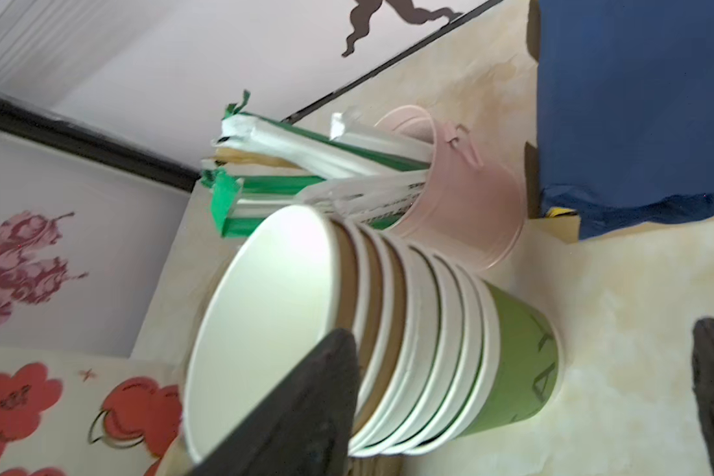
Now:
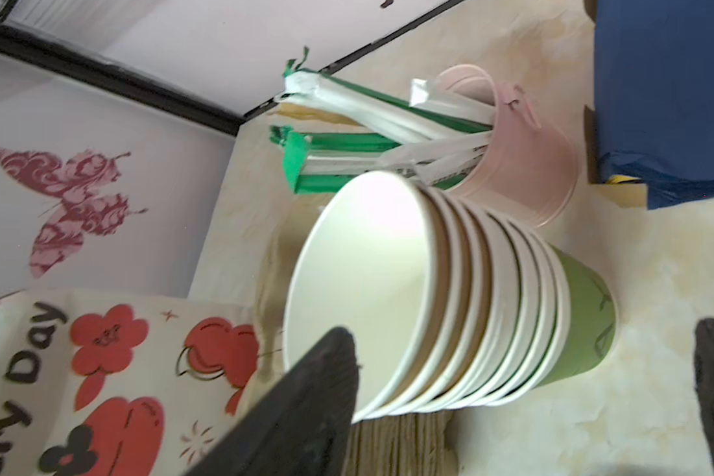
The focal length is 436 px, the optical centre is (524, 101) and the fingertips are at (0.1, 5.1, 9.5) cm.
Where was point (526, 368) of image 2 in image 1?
[447, 409]
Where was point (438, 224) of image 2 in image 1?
[346, 254]
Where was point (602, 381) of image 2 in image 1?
[547, 428]
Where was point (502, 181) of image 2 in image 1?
[443, 220]
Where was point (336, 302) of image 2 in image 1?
[250, 343]
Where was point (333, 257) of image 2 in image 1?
[249, 297]
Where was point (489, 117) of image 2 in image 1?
[427, 154]
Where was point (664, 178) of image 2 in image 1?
[593, 208]
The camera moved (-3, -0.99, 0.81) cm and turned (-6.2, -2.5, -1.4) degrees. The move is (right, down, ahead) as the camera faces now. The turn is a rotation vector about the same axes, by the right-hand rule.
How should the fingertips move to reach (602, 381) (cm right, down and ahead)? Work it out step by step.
In image 1: (547, 428)
Lens distortion: small
Without the rotation = (547, 428) rotated by (6.2, 2.5, 1.4) degrees = (557, 361)
Parallax in x = 557 - 602 = -45 px
Pixels from centre = 557 - 524 = 33 px
Depth = (focal length * move right - pixels from centre * move ahead) / parallax = (436 * (-3) - 33 * 0.81) / (-45) = (-1308 - 26.73) / (-45) = -1334.73 / (-45) = 29.7 cm
Right of the camera: about 5.3 cm
Down from the camera: about 17.8 cm
From the fingertips = (right, down, depth) - fingertips = (5.3, 17.8, 29.7) - (0.1, 5.1, 9.5) = (5.2, 12.7, 20.2) cm
Would closing now pinch that exact spot? no
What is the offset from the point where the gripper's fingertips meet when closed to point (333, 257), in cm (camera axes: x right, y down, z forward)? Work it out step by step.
In image 1: (249, 297)
Lens distortion: small
Without the rotation = (249, 297) rotated by (6.2, 2.5, 1.4) degrees = (281, 233)
Parallax in x = 281 - 333 = -52 px
Pixels from centre = 281 - 524 = -243 px
Depth = (focal length * move right - pixels from centre * move ahead) / parallax = (436 * (-3) - (-243) * 0.81) / (-52) = (-1308 - (-196.83)) / (-52) = -1111.17 / (-52) = 21.4 cm
Right of the camera: about -9.3 cm
Down from the camera: about 7.1 cm
From the fingertips = (right, down, depth) - fingertips = (-9.3, 7.1, 21.4) - (0.1, 5.1, 9.5) = (-9.4, 2.0, 11.9) cm
Would closing now pinch that exact spot? no
